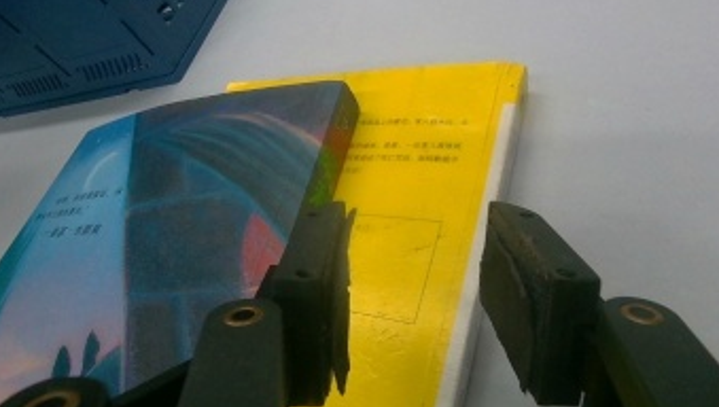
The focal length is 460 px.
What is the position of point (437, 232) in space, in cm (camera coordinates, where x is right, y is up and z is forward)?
(2.4, -0.9, 14.2)

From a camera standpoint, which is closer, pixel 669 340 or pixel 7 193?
pixel 669 340

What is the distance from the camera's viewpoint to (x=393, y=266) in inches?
5.55

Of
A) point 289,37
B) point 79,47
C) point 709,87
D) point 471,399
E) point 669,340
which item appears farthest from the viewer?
point 79,47

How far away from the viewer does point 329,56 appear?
0.245 metres

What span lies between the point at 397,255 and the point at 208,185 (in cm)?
7.5

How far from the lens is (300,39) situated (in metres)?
0.267

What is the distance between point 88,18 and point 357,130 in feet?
0.648

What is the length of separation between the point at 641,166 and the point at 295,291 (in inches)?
4.94

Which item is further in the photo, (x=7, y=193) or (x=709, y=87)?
(x=7, y=193)

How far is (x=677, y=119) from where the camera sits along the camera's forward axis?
14.7 centimetres

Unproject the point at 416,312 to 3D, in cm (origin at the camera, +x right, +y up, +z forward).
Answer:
(1.6, -3.1, 13.0)

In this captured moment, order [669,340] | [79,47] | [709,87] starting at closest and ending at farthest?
[669,340] → [709,87] → [79,47]

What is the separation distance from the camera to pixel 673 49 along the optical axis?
6.39 inches

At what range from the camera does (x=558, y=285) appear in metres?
0.068

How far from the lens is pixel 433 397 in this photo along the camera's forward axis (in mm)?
116

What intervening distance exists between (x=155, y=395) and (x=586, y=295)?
2.50 inches

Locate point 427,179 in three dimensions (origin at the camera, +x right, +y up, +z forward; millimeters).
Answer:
(23, 8, 154)

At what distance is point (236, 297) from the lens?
0.444 feet

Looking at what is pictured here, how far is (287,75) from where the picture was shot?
25.2cm

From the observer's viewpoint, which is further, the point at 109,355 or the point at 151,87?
the point at 151,87

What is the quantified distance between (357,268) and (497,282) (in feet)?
0.202

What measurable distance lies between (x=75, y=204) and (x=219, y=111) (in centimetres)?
7.9
